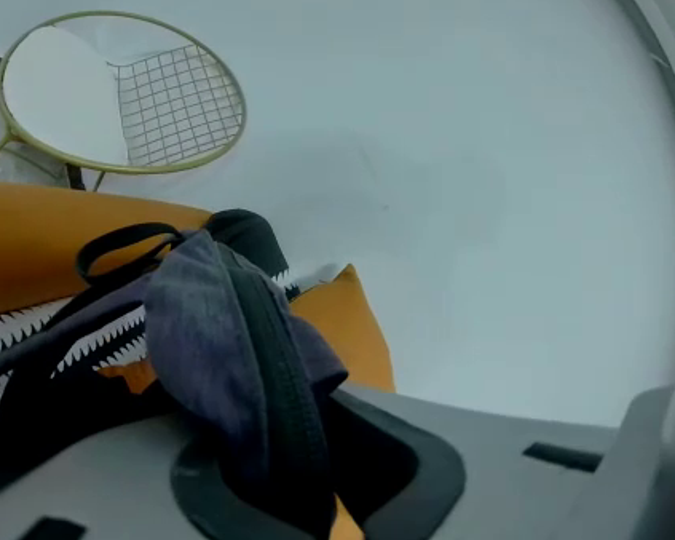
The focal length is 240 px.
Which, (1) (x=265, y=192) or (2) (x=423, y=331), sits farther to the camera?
(2) (x=423, y=331)

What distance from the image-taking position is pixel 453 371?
2.222 feet

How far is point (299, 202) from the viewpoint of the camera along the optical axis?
57.0cm

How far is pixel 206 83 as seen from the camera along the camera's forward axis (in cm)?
49.0

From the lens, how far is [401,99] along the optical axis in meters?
0.54

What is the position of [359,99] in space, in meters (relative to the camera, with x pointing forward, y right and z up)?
(0.537, 0.067, 0.429)

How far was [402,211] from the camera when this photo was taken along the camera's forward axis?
59.3 cm

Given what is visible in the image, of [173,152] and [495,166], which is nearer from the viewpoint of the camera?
[173,152]

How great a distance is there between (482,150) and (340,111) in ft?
1.28

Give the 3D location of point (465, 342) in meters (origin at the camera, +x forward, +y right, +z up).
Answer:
(0.663, 0.375, -0.210)

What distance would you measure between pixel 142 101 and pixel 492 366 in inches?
50.05

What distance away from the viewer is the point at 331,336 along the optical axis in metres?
0.45

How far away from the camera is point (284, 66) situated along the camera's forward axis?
0.51 m

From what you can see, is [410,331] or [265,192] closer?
[265,192]

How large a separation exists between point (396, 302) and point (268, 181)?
0.45 m

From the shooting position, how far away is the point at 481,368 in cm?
68.3

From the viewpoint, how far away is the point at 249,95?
51.6cm

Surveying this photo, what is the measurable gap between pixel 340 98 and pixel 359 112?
0.06 metres

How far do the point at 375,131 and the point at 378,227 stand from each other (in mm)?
242

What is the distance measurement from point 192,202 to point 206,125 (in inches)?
7.89

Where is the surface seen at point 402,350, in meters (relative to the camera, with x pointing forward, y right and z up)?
(0.651, 0.184, -0.223)
